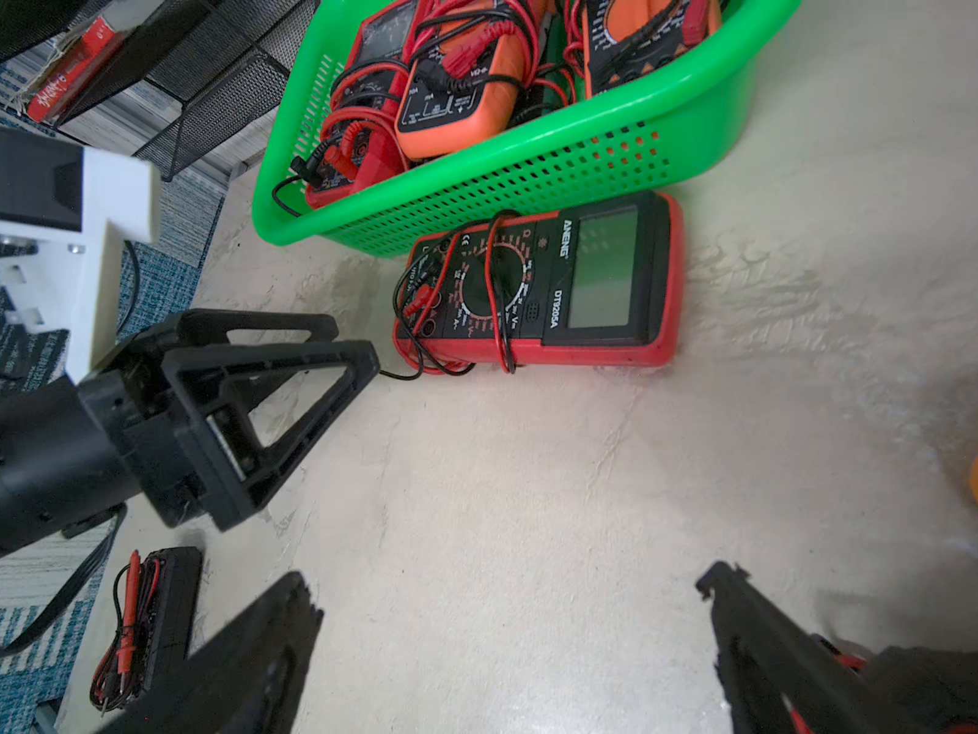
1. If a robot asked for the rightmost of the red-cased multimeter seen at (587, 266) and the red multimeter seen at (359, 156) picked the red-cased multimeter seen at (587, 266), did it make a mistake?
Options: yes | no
no
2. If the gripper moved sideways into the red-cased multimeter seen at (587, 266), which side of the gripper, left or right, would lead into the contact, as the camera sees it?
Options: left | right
right
